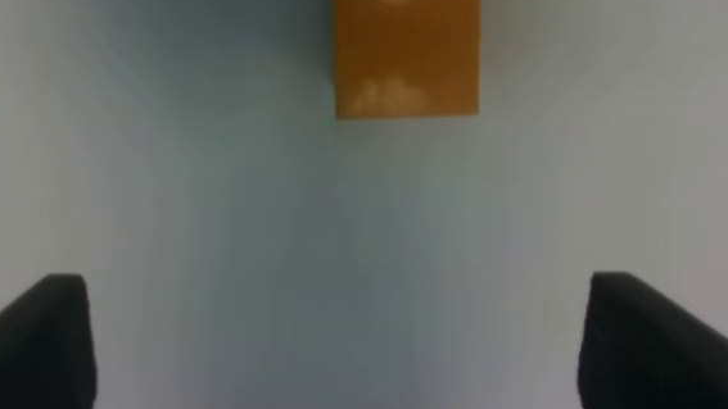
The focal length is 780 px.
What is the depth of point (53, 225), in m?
0.272
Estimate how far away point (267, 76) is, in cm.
26.0
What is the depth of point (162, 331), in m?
0.287
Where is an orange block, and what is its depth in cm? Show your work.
Position in the image: (407, 18)
Endpoints: (334, 40), (479, 40)
Size in the image = 479 − 334 = 145 px
Actual size ≈ 4.0 cm
Distance from the camera = focal length × actual size ÷ size in the image = 780 × 4.0 ÷ 145 = 21.5 cm
